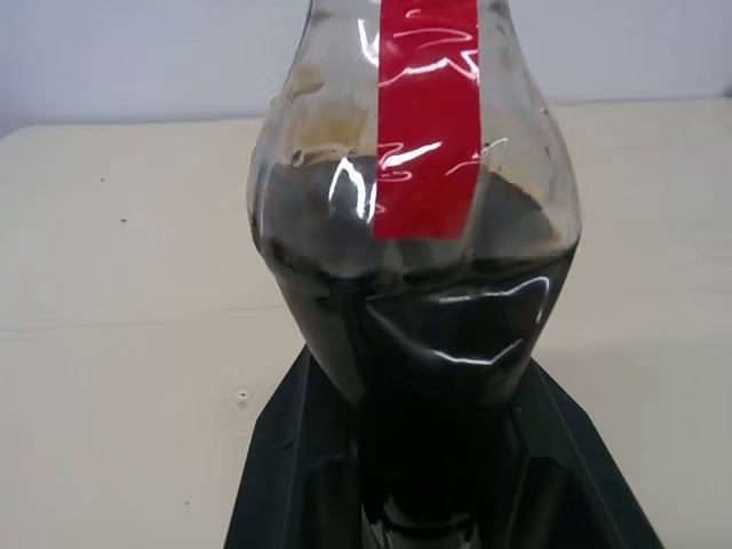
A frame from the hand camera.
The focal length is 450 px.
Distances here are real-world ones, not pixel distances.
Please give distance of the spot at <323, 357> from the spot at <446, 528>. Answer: about 3 cm
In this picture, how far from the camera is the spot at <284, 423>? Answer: about 6 cm
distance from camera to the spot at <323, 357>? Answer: about 6 cm
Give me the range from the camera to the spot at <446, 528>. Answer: about 7 cm
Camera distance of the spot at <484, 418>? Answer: about 6 cm
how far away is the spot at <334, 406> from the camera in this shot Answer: about 7 cm
